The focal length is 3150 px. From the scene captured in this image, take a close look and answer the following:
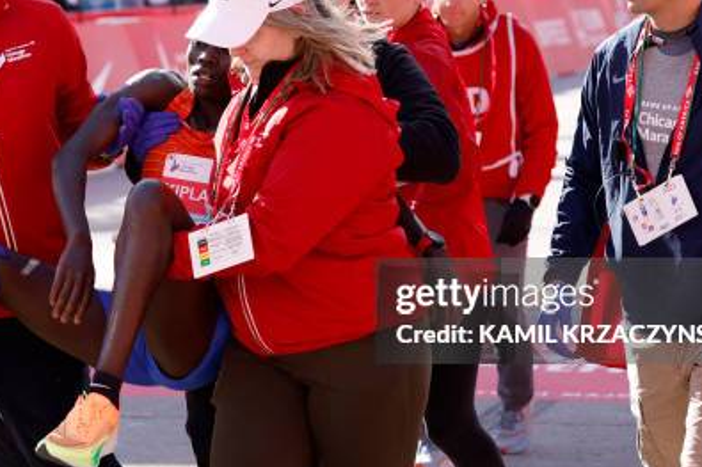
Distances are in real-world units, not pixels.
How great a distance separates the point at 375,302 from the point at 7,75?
1.52 m

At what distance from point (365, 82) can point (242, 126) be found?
0.32m

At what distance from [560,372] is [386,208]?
25.4ft

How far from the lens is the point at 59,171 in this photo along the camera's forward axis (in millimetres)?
7800

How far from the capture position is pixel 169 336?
706 centimetres

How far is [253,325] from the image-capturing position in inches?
272

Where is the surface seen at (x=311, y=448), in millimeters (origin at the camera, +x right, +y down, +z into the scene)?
(-87, 481, 7043)

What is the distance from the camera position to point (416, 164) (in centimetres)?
791

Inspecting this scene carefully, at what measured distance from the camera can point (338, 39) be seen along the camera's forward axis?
6956mm

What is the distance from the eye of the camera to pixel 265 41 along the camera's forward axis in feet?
22.9

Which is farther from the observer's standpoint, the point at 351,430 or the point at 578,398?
the point at 578,398

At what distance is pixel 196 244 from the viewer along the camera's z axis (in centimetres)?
678

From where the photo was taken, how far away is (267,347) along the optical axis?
6.89m

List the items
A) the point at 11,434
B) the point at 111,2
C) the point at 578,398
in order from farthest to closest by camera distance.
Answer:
the point at 111,2 → the point at 578,398 → the point at 11,434

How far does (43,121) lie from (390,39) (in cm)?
141

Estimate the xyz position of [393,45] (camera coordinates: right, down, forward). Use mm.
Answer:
(111, -489, 8164)

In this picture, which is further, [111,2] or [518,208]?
[111,2]

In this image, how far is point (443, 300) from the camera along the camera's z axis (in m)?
8.39

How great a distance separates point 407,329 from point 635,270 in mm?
893

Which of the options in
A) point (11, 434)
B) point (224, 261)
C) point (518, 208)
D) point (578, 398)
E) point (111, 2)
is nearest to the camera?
point (224, 261)

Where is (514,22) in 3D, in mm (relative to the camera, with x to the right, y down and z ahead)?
(611, -790, 11767)

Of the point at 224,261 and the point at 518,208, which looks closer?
the point at 224,261

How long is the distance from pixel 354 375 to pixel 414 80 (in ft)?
4.58
